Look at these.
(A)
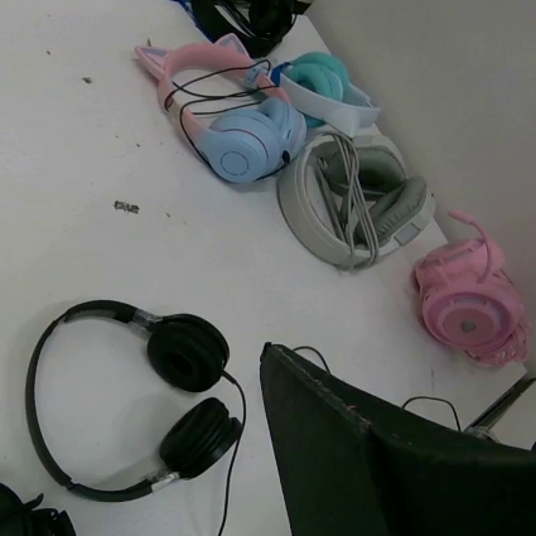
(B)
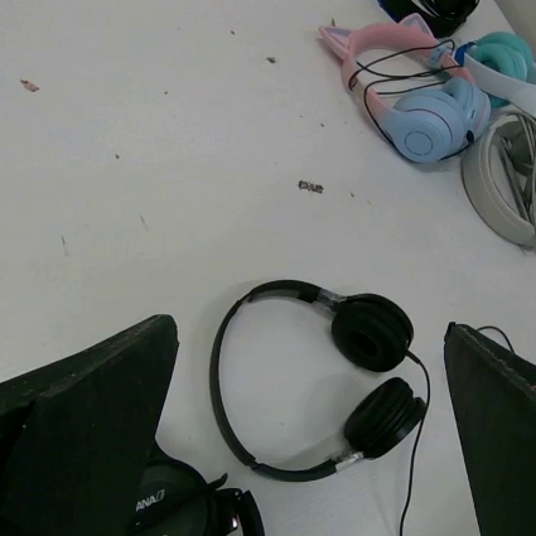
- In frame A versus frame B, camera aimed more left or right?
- right
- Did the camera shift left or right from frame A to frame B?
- left
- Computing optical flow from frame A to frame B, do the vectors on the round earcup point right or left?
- right
